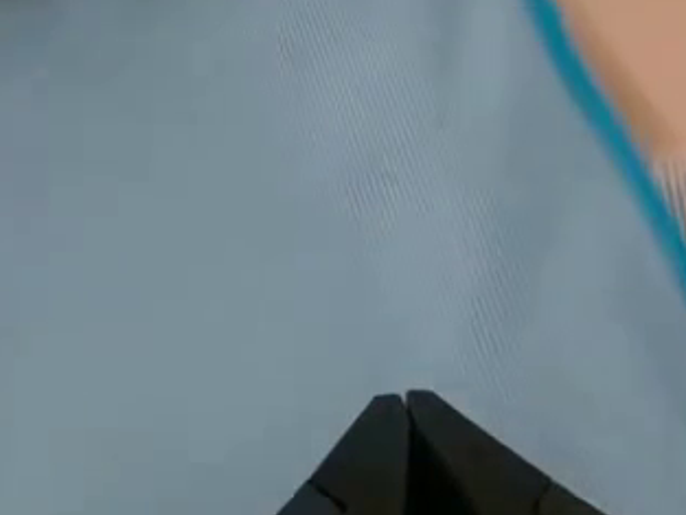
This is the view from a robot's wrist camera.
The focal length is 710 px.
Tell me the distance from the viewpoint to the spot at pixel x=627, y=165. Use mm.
157
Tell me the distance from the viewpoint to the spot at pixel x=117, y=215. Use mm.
161
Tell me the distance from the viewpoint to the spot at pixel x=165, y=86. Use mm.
175
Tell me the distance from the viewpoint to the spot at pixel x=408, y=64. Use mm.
172
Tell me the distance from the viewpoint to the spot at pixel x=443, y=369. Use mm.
141
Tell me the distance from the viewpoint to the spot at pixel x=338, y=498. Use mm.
69
